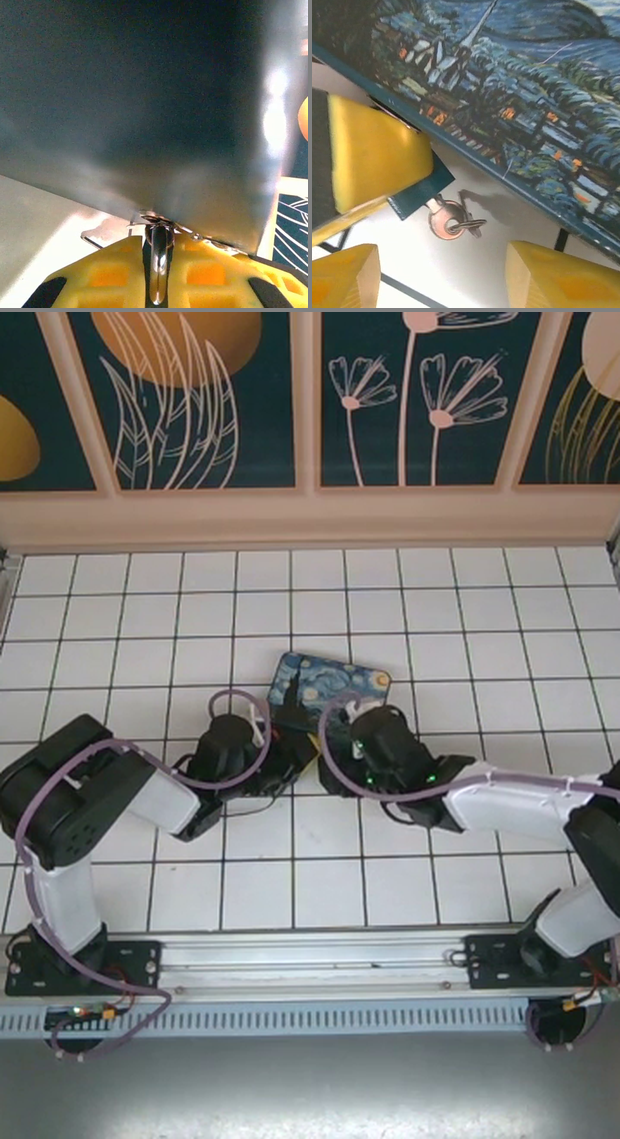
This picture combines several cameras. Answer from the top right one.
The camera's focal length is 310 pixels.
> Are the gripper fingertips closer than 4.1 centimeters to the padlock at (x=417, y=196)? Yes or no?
Yes.
